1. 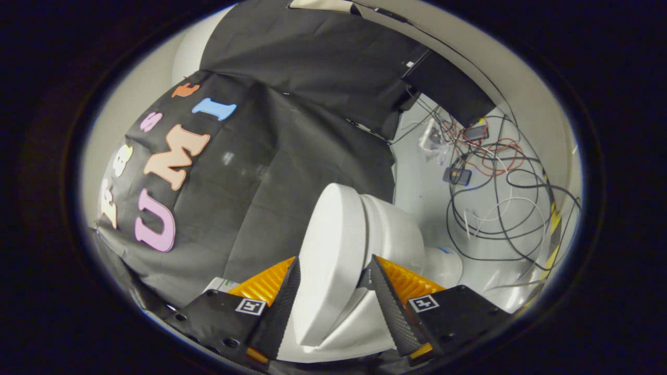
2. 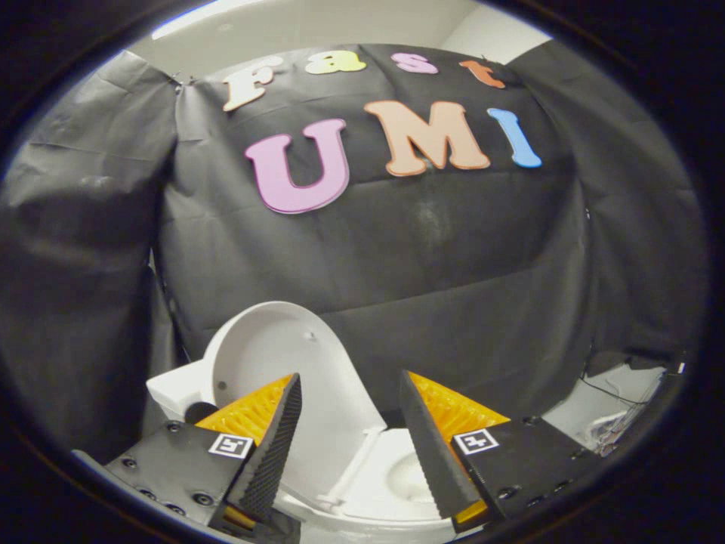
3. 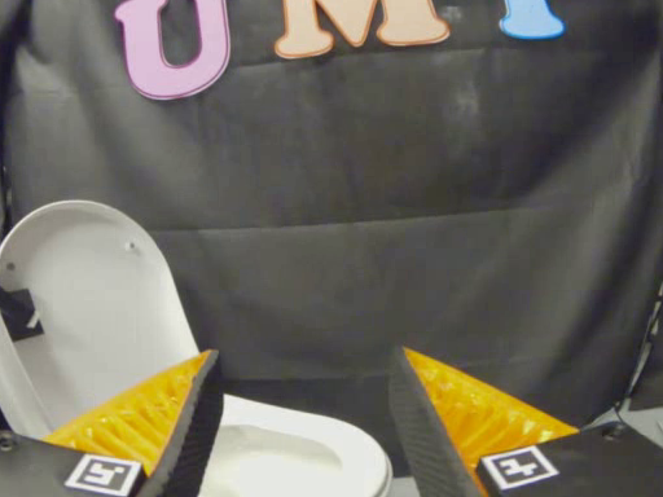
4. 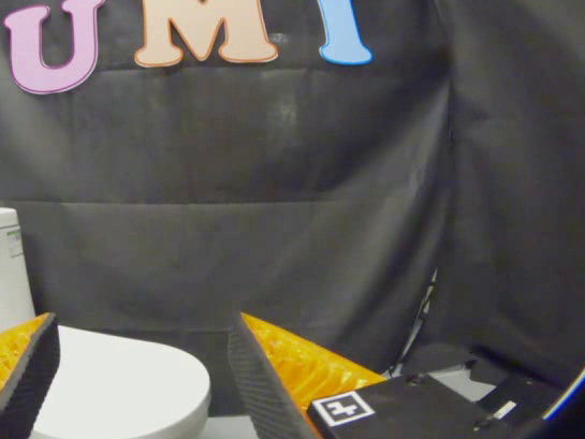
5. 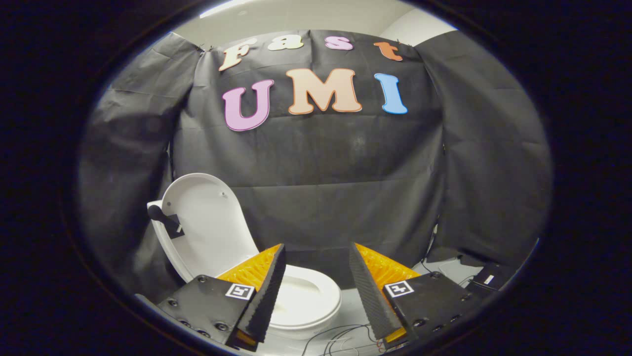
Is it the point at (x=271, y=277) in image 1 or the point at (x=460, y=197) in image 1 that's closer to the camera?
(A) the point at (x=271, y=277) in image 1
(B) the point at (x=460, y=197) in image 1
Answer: (A) the point at (x=271, y=277) in image 1
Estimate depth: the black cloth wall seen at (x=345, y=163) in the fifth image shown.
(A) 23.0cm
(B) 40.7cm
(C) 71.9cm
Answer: (C) 71.9cm
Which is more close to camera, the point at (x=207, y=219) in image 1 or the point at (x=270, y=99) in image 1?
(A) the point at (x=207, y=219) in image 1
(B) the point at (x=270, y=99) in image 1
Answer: (A) the point at (x=207, y=219) in image 1
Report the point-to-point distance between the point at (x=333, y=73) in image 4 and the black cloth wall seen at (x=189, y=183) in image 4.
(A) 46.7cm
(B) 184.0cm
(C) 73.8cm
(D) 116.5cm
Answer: (A) 46.7cm
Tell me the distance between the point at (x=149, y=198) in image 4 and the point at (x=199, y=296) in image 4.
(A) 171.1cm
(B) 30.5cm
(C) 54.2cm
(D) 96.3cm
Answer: (B) 30.5cm
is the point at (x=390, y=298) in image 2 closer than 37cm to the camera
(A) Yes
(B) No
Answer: (B) No
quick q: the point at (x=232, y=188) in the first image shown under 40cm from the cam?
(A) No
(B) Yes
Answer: (A) No
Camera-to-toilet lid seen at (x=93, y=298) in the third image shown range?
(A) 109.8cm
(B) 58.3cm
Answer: (B) 58.3cm
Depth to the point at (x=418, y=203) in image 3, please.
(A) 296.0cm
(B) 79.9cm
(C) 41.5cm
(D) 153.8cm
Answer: (B) 79.9cm
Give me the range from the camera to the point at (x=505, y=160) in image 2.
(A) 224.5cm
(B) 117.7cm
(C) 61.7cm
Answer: (C) 61.7cm
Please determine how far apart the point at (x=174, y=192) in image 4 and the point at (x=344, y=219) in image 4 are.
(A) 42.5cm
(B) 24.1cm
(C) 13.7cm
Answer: (A) 42.5cm
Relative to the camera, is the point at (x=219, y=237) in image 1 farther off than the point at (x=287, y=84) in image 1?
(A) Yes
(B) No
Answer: (B) No
